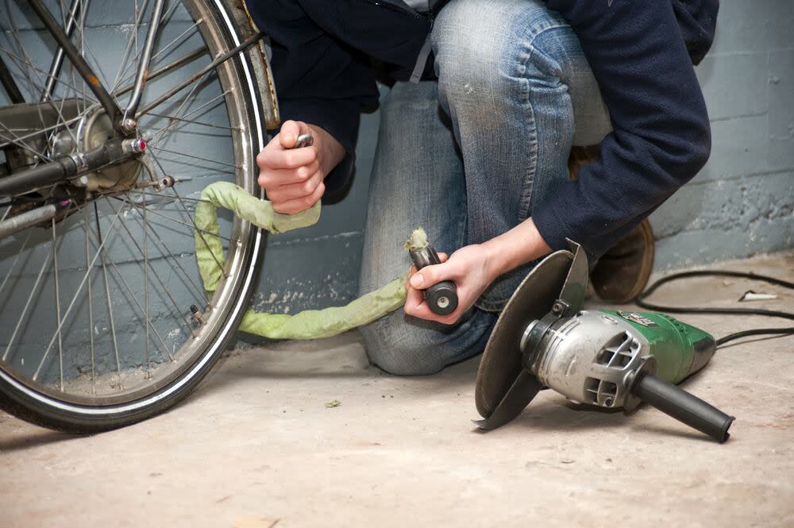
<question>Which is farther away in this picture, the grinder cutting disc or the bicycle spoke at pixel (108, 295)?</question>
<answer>The bicycle spoke.</answer>
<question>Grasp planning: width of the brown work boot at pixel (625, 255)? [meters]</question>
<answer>0.11 m.</answer>
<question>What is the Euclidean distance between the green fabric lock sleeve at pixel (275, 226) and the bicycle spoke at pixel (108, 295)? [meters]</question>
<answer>0.26 m.</answer>
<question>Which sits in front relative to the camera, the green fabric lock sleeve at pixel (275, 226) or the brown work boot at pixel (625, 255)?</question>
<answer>The green fabric lock sleeve.</answer>
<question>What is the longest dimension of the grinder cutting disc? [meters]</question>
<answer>0.23 m.</answer>
